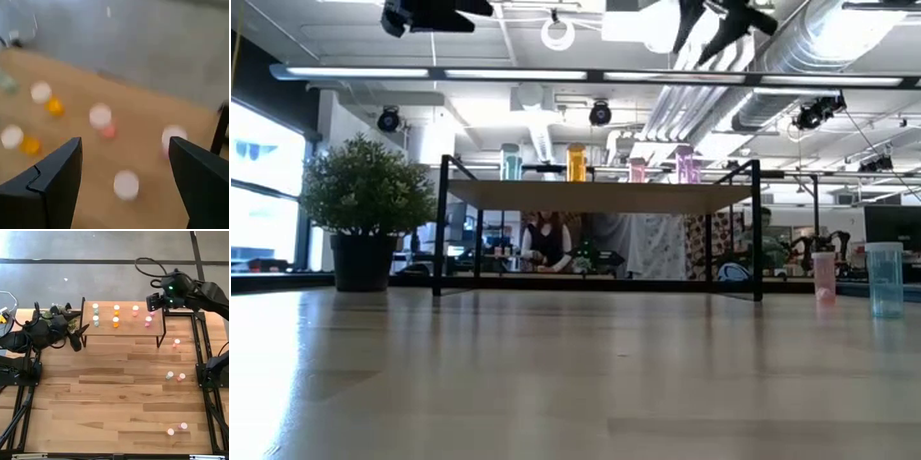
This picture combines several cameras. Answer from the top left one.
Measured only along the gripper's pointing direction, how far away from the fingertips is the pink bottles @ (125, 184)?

Around 3.7 in

